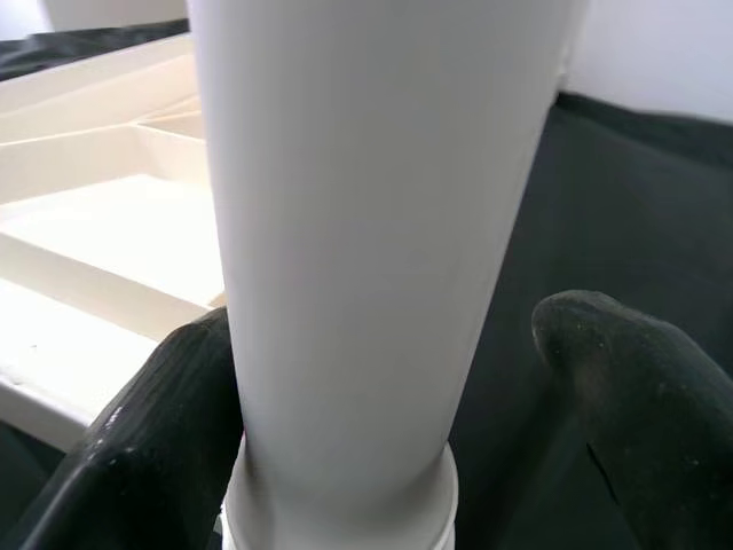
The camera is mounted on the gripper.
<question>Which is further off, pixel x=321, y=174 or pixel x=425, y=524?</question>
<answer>Pixel x=425, y=524</answer>
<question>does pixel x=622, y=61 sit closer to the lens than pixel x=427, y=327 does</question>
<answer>No</answer>
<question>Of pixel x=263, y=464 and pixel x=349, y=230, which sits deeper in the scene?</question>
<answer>Pixel x=263, y=464</answer>
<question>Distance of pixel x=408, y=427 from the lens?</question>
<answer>About 6.5 centimeters</answer>
